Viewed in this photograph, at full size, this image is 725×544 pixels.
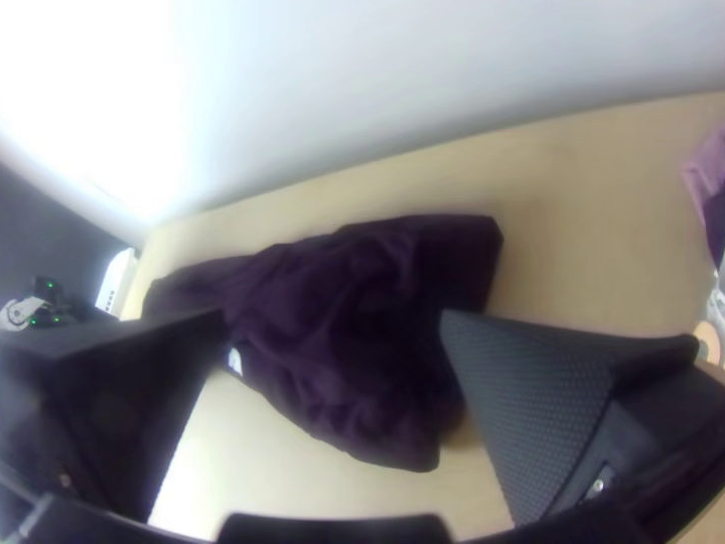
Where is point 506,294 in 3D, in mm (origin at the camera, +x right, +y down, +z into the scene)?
(116, 20, 262)

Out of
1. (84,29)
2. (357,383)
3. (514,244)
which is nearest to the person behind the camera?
(357,383)

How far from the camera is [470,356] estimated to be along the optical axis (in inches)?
3.58

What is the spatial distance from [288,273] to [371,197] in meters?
0.144

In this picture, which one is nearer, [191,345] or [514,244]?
[191,345]

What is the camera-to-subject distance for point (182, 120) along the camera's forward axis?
0.542m

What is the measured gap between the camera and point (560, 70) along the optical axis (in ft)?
1.064

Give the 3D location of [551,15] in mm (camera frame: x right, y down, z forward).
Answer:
(220, -272, 261)

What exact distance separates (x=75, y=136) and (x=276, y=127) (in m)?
0.652

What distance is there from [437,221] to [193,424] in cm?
40.4

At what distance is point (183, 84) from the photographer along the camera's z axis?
448mm

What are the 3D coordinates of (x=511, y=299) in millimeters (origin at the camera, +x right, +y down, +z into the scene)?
(118, 24, 258)

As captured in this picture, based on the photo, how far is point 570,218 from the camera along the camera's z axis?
250mm

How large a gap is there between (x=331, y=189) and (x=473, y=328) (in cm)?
37.2

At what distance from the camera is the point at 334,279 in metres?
0.264

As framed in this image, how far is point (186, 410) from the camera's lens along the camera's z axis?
81 millimetres

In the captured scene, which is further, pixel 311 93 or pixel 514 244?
pixel 311 93

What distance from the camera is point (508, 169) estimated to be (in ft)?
0.993

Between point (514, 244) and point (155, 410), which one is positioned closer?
point (155, 410)

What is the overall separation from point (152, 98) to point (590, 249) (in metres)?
0.688

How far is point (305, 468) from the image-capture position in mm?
293

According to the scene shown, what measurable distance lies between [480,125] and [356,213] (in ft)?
0.752

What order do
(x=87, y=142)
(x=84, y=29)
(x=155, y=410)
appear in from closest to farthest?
1. (x=155, y=410)
2. (x=84, y=29)
3. (x=87, y=142)
